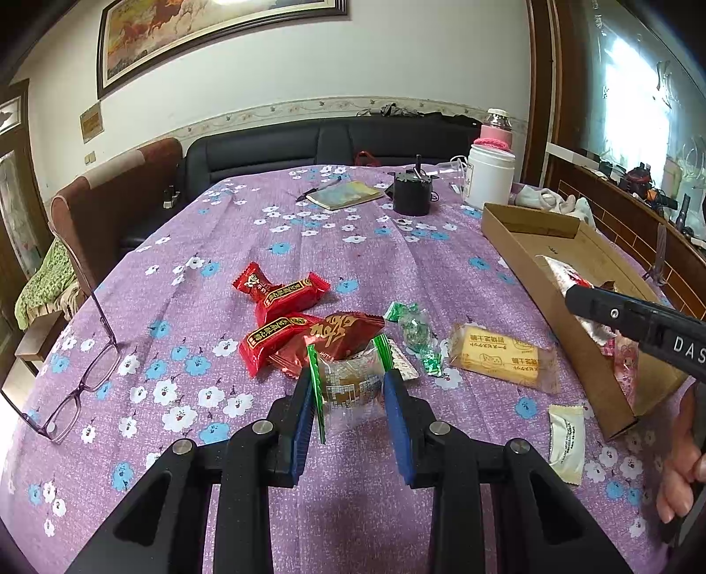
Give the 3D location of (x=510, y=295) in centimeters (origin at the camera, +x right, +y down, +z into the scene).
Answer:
(15.5, -0.8, 22.6)

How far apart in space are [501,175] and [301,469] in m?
0.46

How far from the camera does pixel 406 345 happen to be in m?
0.19

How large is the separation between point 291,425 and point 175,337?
181mm

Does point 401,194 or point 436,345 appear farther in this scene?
point 401,194

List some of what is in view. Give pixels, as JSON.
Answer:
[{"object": "clear green-edged packet", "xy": [349, 389]}]

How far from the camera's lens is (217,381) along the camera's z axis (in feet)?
0.56

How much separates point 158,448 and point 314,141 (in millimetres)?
1434

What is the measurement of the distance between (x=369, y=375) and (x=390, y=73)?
5.651ft

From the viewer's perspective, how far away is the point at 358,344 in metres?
0.17

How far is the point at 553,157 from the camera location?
3.129 ft

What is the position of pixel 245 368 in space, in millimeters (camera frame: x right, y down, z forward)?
(-74, 46, 181)

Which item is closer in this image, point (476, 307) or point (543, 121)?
point (476, 307)

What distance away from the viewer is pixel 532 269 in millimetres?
215

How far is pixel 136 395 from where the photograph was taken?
0.505ft

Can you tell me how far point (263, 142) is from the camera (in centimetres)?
120.7

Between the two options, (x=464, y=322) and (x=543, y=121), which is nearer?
(x=464, y=322)

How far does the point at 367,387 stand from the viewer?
0.363 ft
